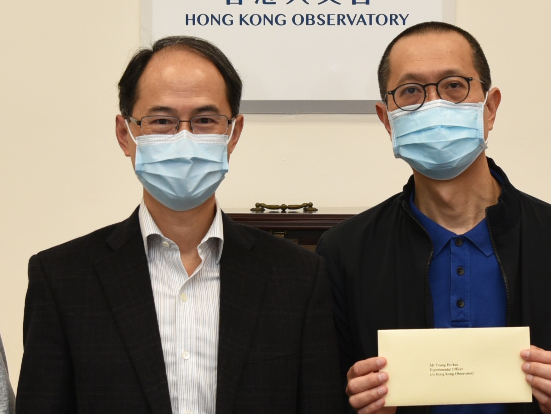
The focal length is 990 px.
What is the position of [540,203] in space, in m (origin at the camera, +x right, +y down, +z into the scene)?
(0.56, -0.01, 2.10)

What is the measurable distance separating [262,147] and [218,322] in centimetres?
159

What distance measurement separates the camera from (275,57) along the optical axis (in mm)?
3415

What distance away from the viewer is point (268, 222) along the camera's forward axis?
278cm

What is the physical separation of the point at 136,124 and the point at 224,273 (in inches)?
13.8

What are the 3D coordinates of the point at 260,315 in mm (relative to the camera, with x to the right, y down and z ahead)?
(-29, 207, 1886)

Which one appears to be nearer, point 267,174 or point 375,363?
point 375,363

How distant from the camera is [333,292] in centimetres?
209

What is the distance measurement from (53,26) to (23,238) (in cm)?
73

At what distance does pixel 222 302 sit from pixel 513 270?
59cm

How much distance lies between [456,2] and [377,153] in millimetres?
586

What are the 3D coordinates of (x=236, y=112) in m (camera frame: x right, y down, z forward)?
(-0.08, -0.20, 2.08)

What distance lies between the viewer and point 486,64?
207 cm

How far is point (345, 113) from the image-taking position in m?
3.42

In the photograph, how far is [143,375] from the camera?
1.81 metres

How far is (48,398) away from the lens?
1.82 m

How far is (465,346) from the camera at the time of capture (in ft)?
6.04

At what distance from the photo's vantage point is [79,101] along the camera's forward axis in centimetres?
345

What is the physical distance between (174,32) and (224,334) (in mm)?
1811
